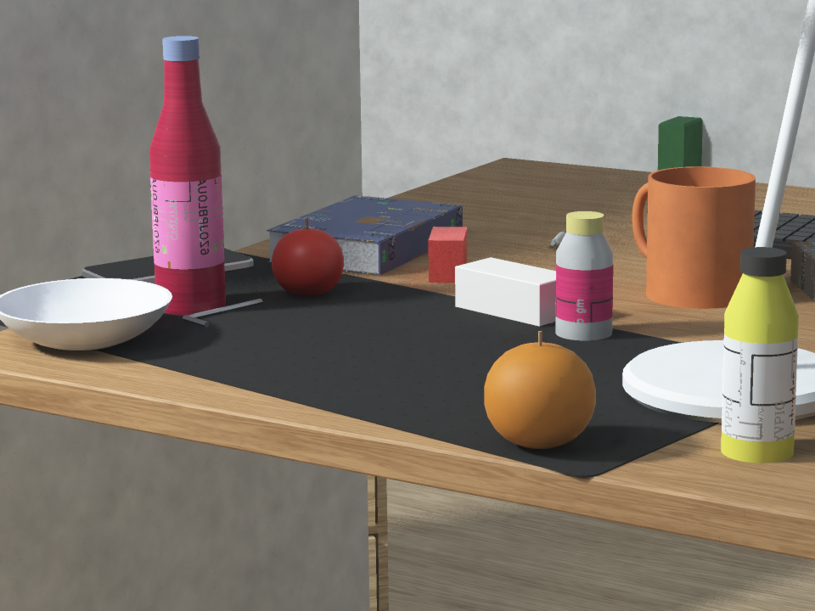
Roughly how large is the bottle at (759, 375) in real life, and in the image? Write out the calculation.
Real size ≈ 14.4 cm
Edges: (757, 462), (763, 247)
Size in the image = sqrt((763 - 757)^2 + (462 - 247)^2) = 215 px
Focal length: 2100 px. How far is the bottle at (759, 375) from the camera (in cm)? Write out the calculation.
Distance from the camera = focal length * real size / size in the image = 2100 * 14.4 / 215 = 140.7 cm
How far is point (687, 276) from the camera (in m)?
1.78
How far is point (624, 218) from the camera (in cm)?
213.6
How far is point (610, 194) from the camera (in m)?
2.25
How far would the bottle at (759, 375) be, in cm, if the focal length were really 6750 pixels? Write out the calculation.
Distance from the camera = focal length * real size / size in the image = 6750 * 14.4 / 215 = 452.1 cm
